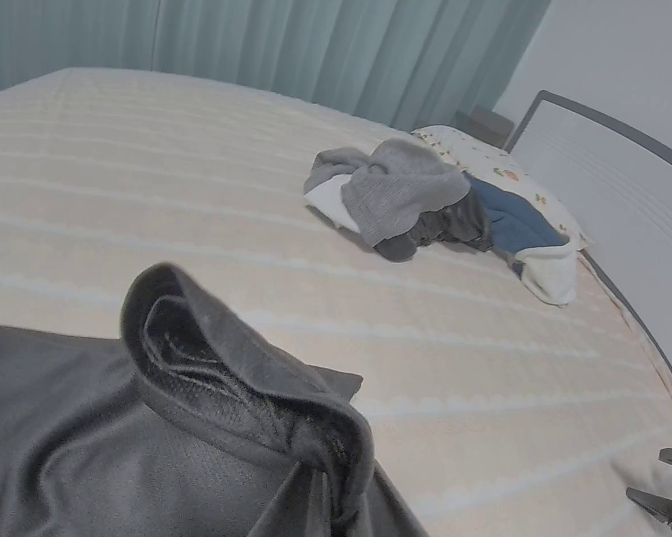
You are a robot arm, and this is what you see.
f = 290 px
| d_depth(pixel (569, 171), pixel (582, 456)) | 26.6 inches. |
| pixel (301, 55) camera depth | 47.3 inches. |
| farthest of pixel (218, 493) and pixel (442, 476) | Pixel (442, 476). |
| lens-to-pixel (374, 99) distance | 54.3 inches. |
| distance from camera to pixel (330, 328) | 10.0 inches. |
